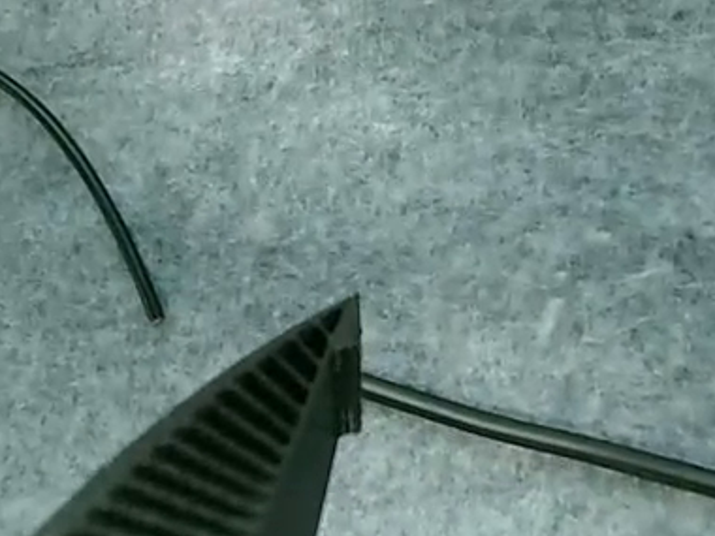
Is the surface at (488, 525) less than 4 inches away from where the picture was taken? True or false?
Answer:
False
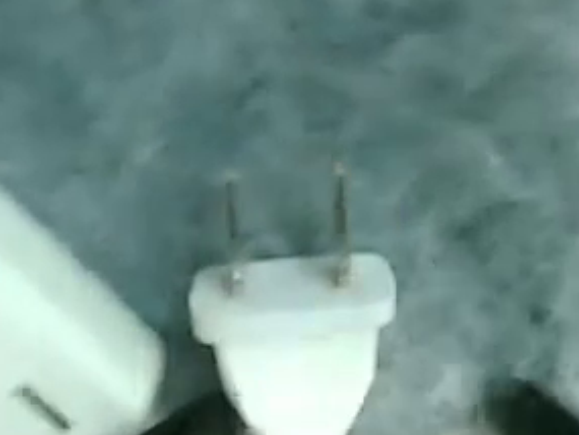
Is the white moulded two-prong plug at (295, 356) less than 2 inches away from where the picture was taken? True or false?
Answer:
False
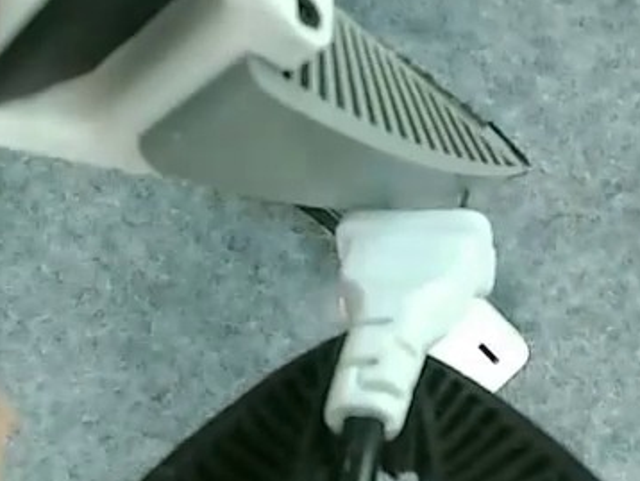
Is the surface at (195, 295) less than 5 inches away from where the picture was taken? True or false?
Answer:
False
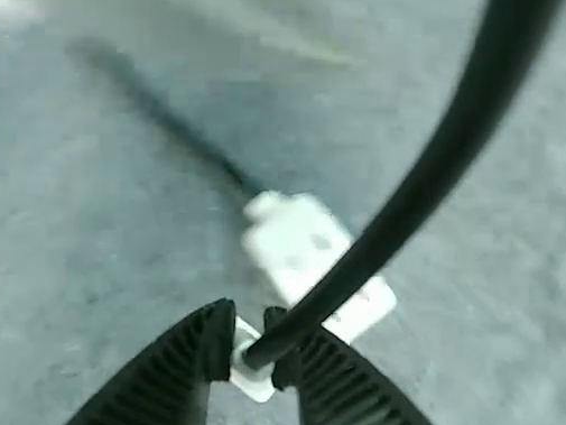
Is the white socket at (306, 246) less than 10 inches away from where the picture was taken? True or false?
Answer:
True
